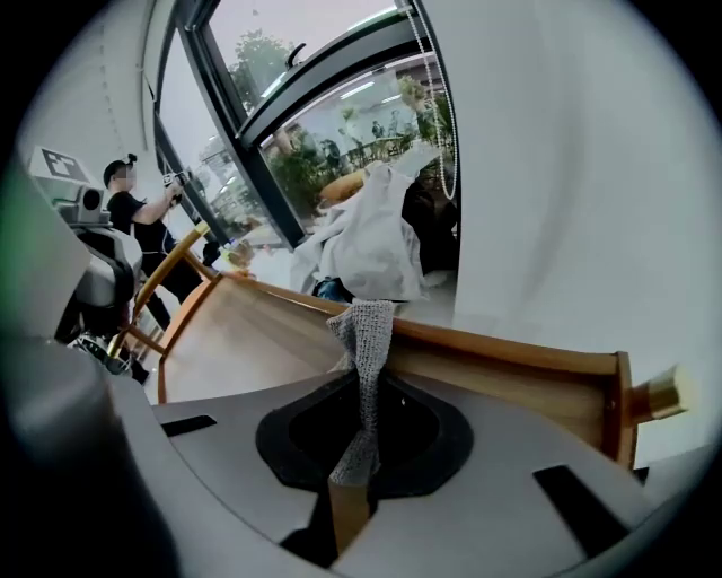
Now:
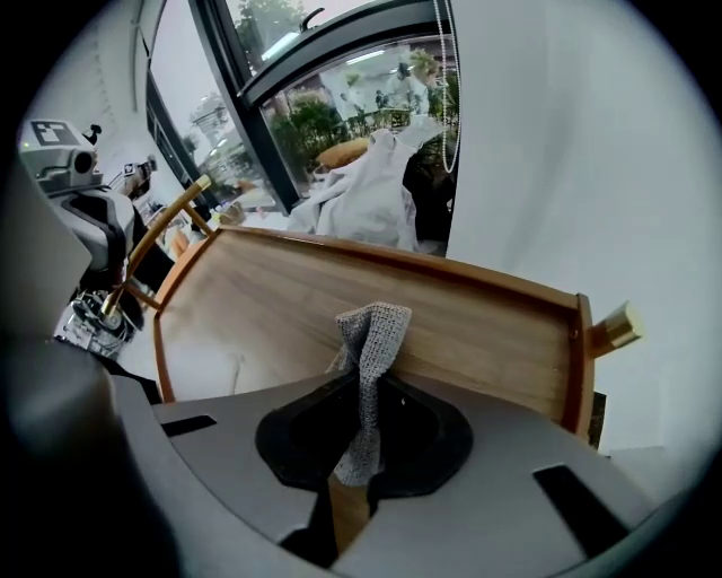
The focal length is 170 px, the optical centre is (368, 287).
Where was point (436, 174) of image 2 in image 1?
[436, 198]
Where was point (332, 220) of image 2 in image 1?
[333, 261]
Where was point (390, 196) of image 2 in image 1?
[389, 235]
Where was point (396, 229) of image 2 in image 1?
[399, 269]
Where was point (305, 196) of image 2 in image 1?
[309, 232]
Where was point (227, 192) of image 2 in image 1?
[237, 229]
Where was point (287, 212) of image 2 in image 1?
[292, 249]
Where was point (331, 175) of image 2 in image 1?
[331, 211]
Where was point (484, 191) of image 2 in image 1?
[493, 220]
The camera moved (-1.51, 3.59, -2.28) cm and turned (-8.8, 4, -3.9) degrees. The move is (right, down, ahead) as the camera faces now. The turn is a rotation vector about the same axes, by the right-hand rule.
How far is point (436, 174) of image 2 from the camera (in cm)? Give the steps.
Match in image 1: (436, 198)
Lens distortion: too large to triangulate
Estimated depth ~ 39.7 cm
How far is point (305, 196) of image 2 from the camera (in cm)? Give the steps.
Match in image 1: (309, 232)
Lens distortion: too large to triangulate
Estimated depth ~ 91.6 cm
